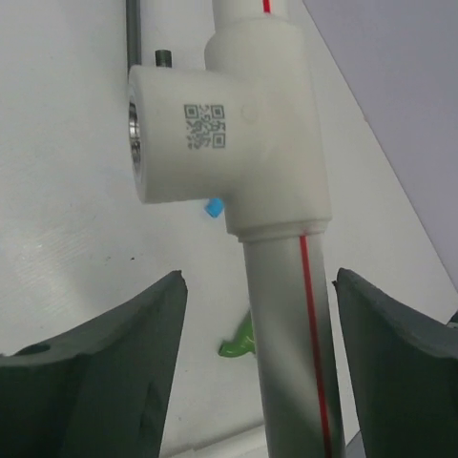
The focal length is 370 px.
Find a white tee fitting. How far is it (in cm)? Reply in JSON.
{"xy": [230, 131], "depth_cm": 9.0}
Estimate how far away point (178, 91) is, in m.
0.09
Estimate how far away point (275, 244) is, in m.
0.10
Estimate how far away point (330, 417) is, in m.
0.10
